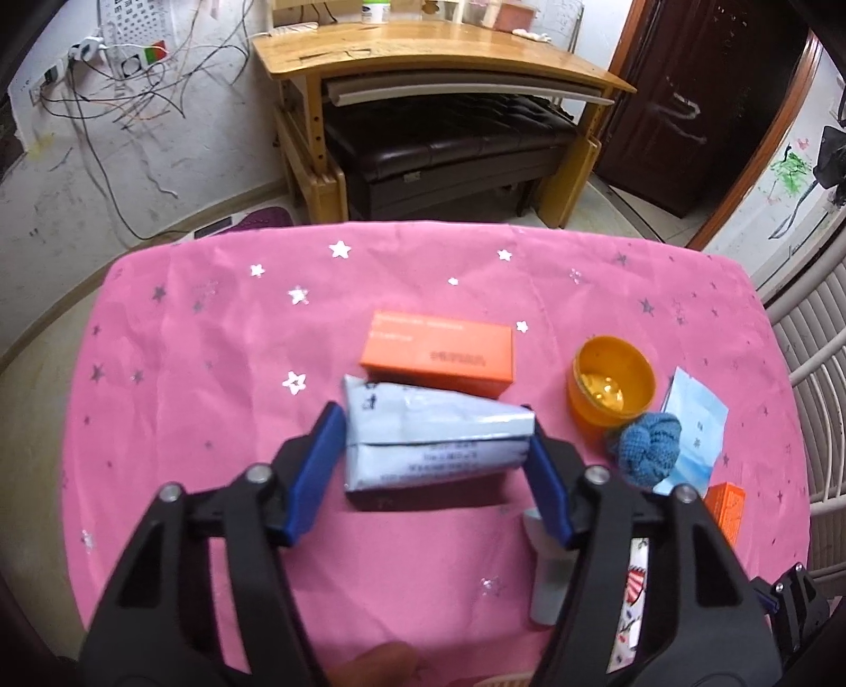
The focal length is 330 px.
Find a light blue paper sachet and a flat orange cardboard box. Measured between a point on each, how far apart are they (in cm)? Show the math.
Light blue paper sachet: pixel (698, 429), depth ≈ 12.3 cm
Flat orange cardboard box: pixel (440, 350), depth ≈ 11.8 cm
Gap in the image plane ≈ 14.6 cm
Depth gap = 12.3 − 11.8 = 0.5 cm
Total distance = √(gap in the image plane² + depth gap²) = √(14.6² + 0.5²) = 14.6 cm
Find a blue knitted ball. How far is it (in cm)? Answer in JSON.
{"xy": [647, 444], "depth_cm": 10.4}
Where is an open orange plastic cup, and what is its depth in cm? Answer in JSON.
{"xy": [611, 387], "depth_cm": 14.0}
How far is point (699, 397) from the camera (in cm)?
13.4
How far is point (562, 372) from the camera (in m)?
0.145
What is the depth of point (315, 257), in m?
0.159
